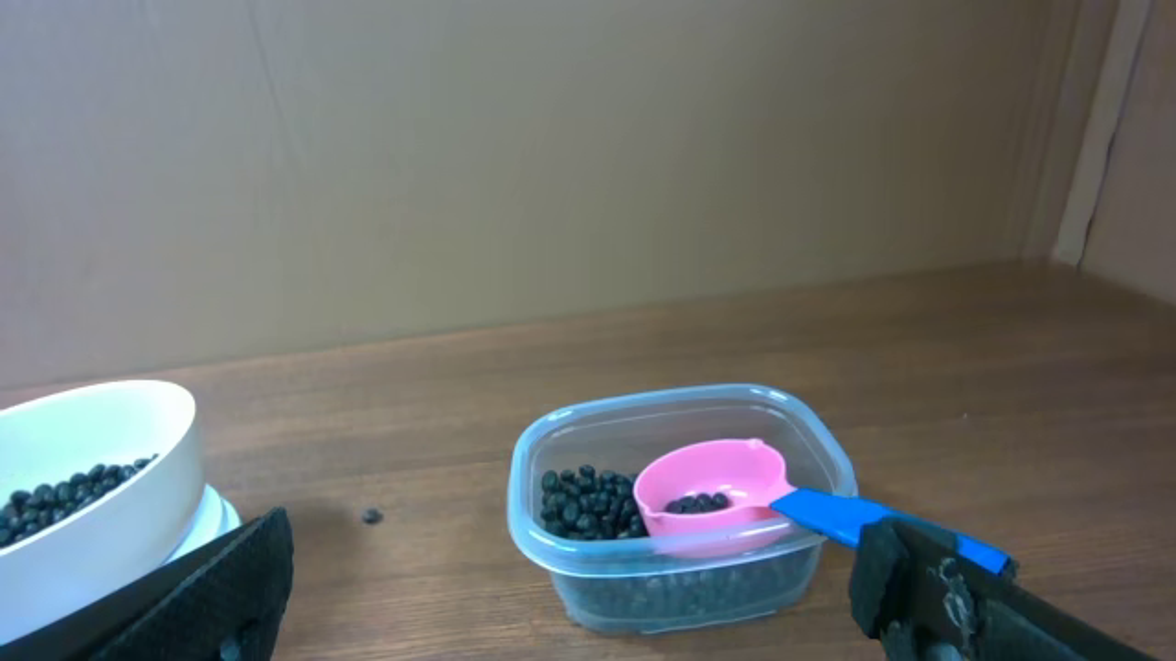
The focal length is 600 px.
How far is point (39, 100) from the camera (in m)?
0.52
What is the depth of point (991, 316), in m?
0.53
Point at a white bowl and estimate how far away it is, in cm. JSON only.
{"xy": [120, 421], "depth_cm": 36.9}
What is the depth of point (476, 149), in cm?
56.1
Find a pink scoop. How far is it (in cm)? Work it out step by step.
Location: (732, 467)
Edge pixels: (637, 498), (785, 472)
Size in pixels = sqrt((785 - 637)^2 + (498 - 472)^2) = 150 px
Actual size ≈ 7.7 cm
Depth = focal length * actual size / size in pixels = 600 * 7.7 / 150 = 30.8 cm
